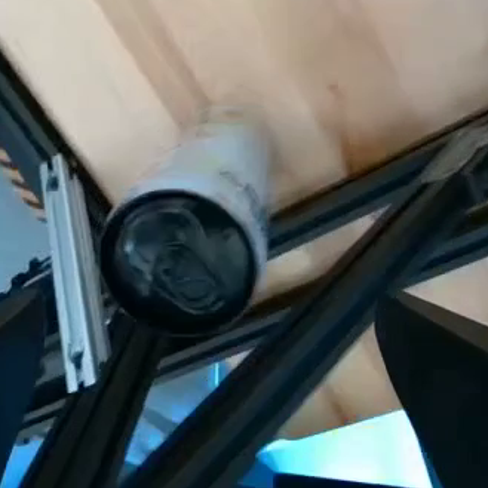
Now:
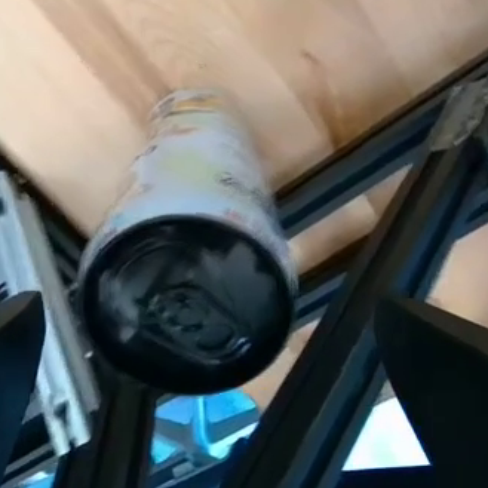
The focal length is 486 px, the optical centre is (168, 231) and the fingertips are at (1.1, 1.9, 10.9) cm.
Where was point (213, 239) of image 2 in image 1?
[204, 213]
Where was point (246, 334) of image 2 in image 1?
[221, 294]
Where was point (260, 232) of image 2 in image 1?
[239, 212]
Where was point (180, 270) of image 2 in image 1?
[177, 233]
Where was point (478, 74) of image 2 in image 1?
[480, 122]
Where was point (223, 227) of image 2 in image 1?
[211, 204]
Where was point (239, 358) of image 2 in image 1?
[213, 312]
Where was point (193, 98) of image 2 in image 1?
[225, 112]
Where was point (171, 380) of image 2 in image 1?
[160, 321]
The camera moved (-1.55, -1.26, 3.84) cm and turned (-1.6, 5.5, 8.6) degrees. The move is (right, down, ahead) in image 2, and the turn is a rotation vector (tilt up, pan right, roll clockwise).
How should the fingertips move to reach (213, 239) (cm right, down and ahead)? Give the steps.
Match in image 1: (204, 213)
Lens distortion: small
Corrected for the turn = (204, 213) rotated by (1.6, -5.5, -8.6) degrees = (153, 198)
Shift in x = 153 − 213 = -60 px
Pixels from centre = 153 − 168 = -15 px
Depth = (focal length × move right − pixels from centre × move ahead) / shift = (486 × (-1.55) − (-15) × 3.84) / (-60) = (-753.3 − (-57.6)) / (-60) = -695.7 / (-60) = 11.6 cm
Right of the camera = (x − centre x) × depth / focal length = (213 − 168) × 11.6 / 486 = 1.1 cm
Down from the camera = (y − centre y) × depth / focal length = (239 − 231) × 11.6 / 486 = 0.2 cm
Offset = (right, down, depth) − fingertips = (1.1, 0.2, 11.6) − (1.1, 1.9, 10.9) = (0.0, -1.7, 0.7) cm
Between the fingers? maybe
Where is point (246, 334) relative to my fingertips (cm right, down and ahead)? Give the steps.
Match in image 1: (221, 294)
Lens distortion: small
Corrected for the turn = (221, 294) rotated by (1.6, -5.5, -8.6) degrees = (182, 275)
Shift in x = 182 − 246 = -64 px
Pixels from centre = 182 − 168 = 14 px
Depth = (focal length × move right − pixels from centre × move ahead) / shift = (486 × (-1.55) − 14 × 3.84) / (-64) = (-753.3 − 53.76) / (-64) = -807.06 / (-64) = 12.6 cm
Right of the camera = (x − centre x) × depth / focal length = (246 − 168) × 12.6 / 486 = 2.0 cm
Down from the camera = (y − centre y) × depth / focal length = (334 − 231) × 12.6 / 486 = 2.7 cm
Offset = (right, down, depth) − fingertips = (2.0, 2.7, 12.6) − (1.1, 1.9, 10.9) = (0.9, 0.8, 1.7) cm
Between the fingers? maybe
